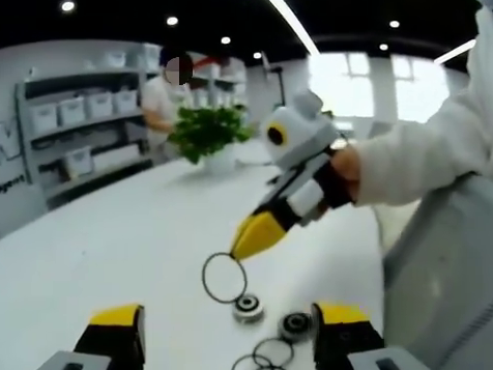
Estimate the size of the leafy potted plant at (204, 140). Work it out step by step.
Actual span ~ 25.8 cm
Endpoints: (193, 163), (222, 108)
Apparent span = sqrt((222 - 193)**2 + (163 - 108)**2) = 62 px
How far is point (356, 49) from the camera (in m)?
3.419
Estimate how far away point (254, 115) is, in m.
5.140
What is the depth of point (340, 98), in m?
4.097
